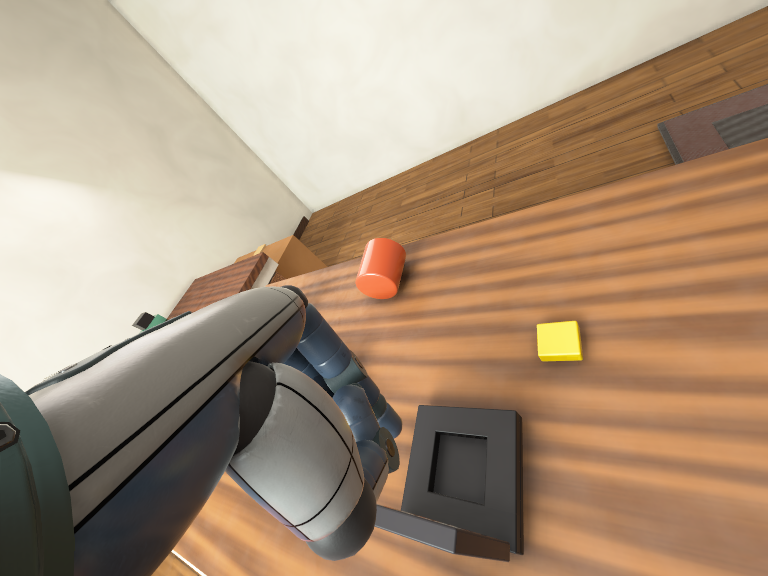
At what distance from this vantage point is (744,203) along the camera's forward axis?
1.320 ft

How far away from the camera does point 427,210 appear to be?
226.2 cm

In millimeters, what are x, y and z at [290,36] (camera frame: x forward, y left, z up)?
(2196, 655, 1761)

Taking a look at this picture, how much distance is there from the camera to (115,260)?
206.6 centimetres

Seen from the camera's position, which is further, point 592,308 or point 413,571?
point 592,308

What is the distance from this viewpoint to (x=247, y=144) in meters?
3.024

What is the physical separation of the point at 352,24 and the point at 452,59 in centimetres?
69.5

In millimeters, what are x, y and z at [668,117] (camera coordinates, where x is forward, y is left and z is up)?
(1532, -1390, 833)

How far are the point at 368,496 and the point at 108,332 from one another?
2.569 m

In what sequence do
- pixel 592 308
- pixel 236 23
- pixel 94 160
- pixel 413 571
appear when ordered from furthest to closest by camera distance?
pixel 236 23 → pixel 94 160 → pixel 592 308 → pixel 413 571

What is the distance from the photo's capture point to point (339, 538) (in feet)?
0.276

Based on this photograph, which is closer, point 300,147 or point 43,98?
point 43,98

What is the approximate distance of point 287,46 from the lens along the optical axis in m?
2.251

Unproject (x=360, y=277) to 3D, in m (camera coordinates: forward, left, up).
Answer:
(0.645, 0.048, 0.022)

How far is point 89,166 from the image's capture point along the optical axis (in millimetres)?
2039

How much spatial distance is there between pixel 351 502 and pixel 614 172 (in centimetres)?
192.9

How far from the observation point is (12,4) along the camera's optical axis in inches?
73.83

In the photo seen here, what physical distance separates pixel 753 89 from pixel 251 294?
220.0cm

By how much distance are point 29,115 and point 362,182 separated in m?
2.244

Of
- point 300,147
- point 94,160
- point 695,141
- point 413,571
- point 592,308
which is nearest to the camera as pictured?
point 413,571

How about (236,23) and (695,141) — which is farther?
(236,23)

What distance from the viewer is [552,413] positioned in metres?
0.386

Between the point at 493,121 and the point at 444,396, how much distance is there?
243.8 cm
